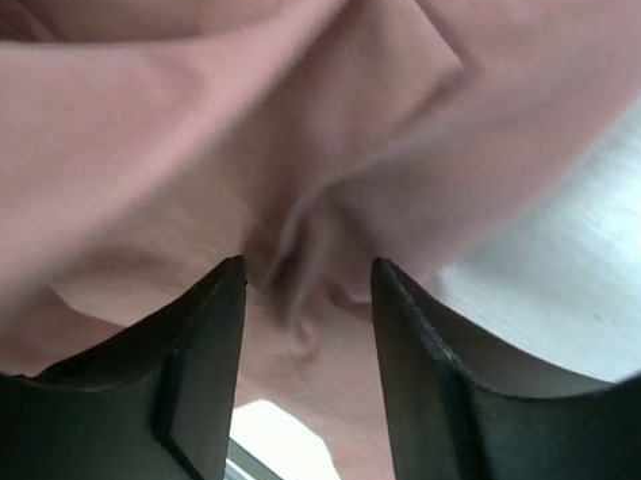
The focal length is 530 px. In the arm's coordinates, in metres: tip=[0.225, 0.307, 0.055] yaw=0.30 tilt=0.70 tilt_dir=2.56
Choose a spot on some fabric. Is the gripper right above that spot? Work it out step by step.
Fabric: at (144, 76)
Where the gripper would land: (329, 251)
Error right in the picture: about -0.040 m
Error up in the picture: about 0.052 m
Picture right, in the arm's axes = (cos(yaw), sin(yaw)) = (cos(0.30), sin(0.30)) = (0.955, 0.296)
Picture up, in the arm's axes = (-sin(yaw), cos(yaw)) = (-0.296, 0.955)
Move = error right * picture right + error up * picture up = -0.040 * (0.955, 0.296) + 0.052 * (-0.296, 0.955) = (-0.054, 0.038) m
Goal = tip + move = (0.225, 0.307) + (-0.054, 0.038) = (0.171, 0.345) m
Length of the move = sqrt((-0.054)^2 + 0.038^2) = 0.066 m
Lined up (within 0.02 m)? 0.066 >= 0.02, so no
